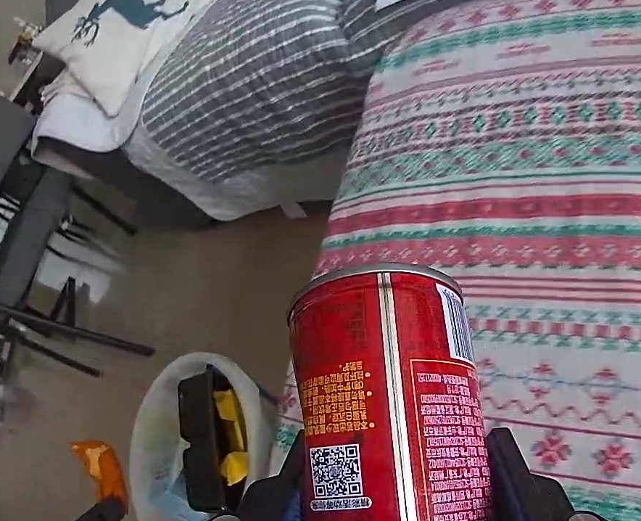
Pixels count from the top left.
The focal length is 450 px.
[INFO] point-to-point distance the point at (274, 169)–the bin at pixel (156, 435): 446 mm
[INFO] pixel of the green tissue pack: no green tissue pack visible
